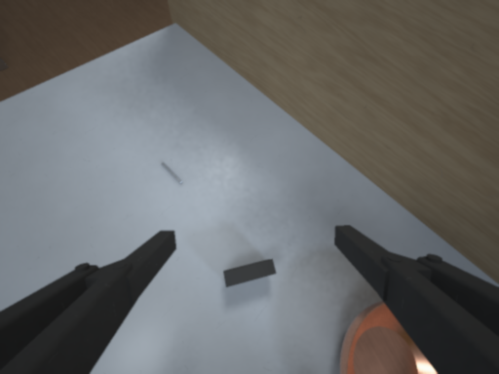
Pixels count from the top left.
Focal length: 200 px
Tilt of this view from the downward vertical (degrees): 22°
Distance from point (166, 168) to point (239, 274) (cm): 17.0 centimeters
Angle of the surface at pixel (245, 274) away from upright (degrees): 90°
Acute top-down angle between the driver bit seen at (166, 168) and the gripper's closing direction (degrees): 45°
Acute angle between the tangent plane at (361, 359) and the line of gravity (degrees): 90°
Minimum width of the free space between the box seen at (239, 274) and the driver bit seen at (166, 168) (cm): 12.5 centimeters
